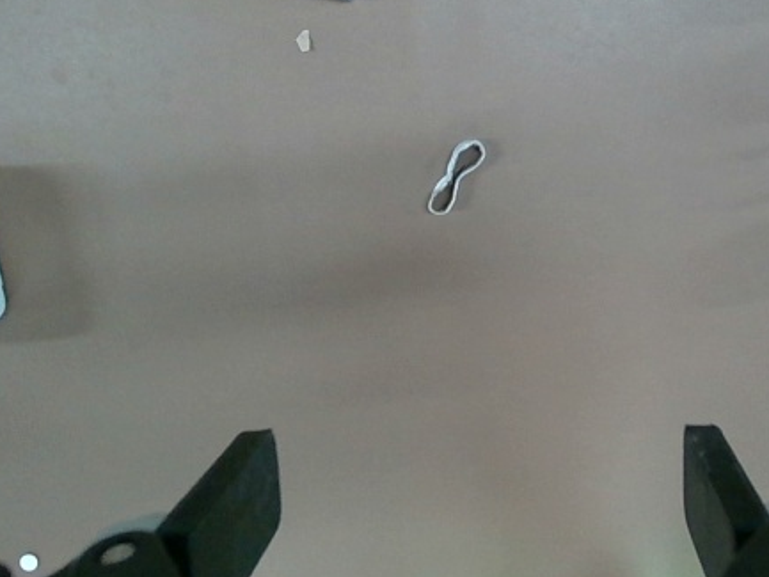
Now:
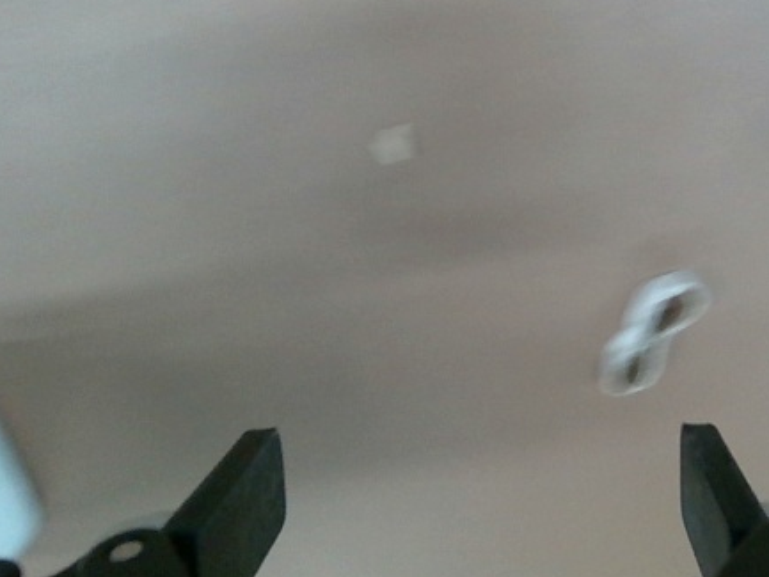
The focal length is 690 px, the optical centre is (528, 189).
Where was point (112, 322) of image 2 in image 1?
[86, 150]
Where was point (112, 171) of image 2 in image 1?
[104, 41]
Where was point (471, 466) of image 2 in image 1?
[330, 273]
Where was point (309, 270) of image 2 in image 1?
[230, 119]
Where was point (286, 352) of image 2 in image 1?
[208, 179]
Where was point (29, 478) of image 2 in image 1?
[0, 273]
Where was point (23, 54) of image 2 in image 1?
out of view
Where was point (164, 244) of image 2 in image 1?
[132, 94]
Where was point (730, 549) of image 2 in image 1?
on the gripper
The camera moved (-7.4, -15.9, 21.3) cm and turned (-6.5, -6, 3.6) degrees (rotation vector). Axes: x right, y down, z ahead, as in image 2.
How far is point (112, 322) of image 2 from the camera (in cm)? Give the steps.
Match in image 1: (86, 150)
Lens distortion: small
With the camera's turn undone = (86, 150) rotated by (6.5, 6, -3.6) degrees = (174, 100)
Shift in y = 100 - 322 = -222 px
Pixels from centre = 100 - 189 = -89 px
Depth = (focal length × move down - pixels from centre × move ahead) / shift = (690 × (-15.9) - (-89) × 21.3) / (-222) = (-10971 - (-1895.7)) / (-222) = -9075.3 / (-222) = 40.9 cm
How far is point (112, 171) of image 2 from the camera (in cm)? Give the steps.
Match in image 1: (104, 41)
Lens distortion: small
With the camera's turn undone = (104, 41) rotated by (6.5, 6, -3.6) degrees = (177, -8)
Shift in y = -8 - 171 = -179 px
Pixels from centre = -8 - 189 = -197 px
Depth = (focal length × move down - pixels from centre × move ahead) / shift = (690 × (-15.9) - (-197) × 21.3) / (-179) = (-10971 - (-4196.1)) / (-179) = -6774.9 / (-179) = 37.8 cm
